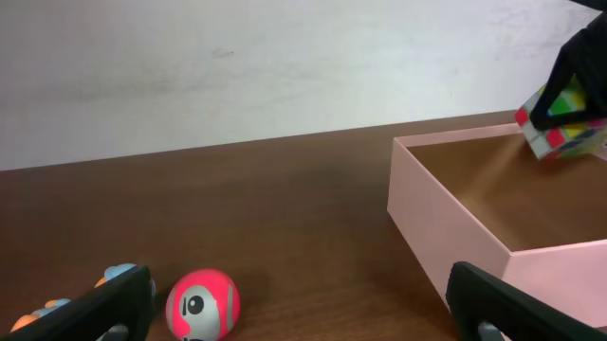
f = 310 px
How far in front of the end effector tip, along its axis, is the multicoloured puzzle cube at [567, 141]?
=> 18.6cm.
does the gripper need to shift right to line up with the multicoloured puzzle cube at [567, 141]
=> Yes.
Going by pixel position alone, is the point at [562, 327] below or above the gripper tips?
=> Below.
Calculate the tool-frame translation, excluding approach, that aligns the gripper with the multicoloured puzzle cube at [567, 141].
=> 23.4cm to the right, 2.4cm down.
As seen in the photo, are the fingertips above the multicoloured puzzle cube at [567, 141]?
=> No.
